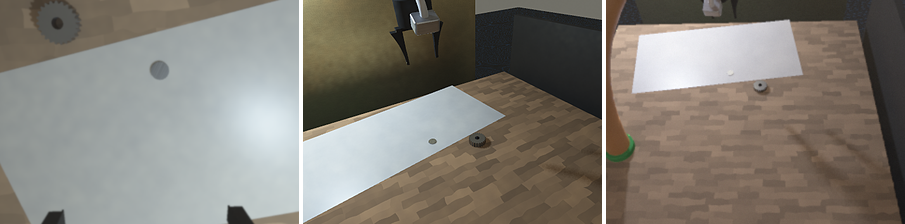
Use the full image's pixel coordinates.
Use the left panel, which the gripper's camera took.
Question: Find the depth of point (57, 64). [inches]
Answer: Approximately 12.5 inches.

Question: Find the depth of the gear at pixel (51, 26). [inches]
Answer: Approximately 11.4 inches.

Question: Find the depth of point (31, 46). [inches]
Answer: Approximately 12.3 inches.

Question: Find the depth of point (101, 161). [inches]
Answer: Approximately 14.3 inches.

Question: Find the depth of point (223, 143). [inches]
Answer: Approximately 13.7 inches.

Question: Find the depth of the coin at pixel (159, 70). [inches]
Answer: Approximately 12.4 inches.

